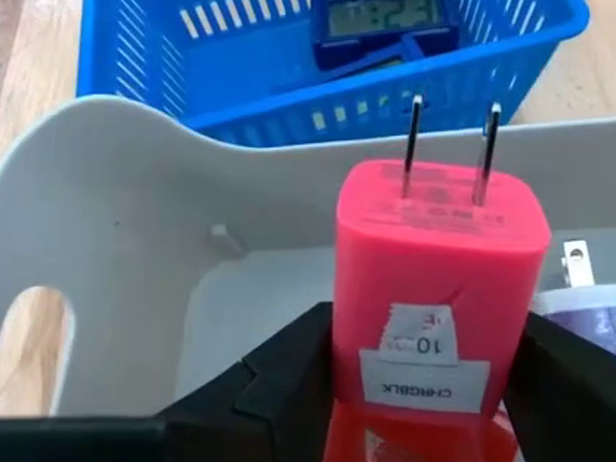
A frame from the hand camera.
Guess how far the blue basket at (188, 59) is from the lens. No need to be exact. around 22 centimeters
Who's closer to the camera, the spot at (454, 439) or the pale bin at (114, 177)? the spot at (454, 439)
Find how much deeper the spot at (319, 102) is than the spot at (406, 201) in this image. No need to be exact. around 6 centimeters
What's the distance to the spot at (340, 179) from the camera position? No need to be exact. around 14 centimeters
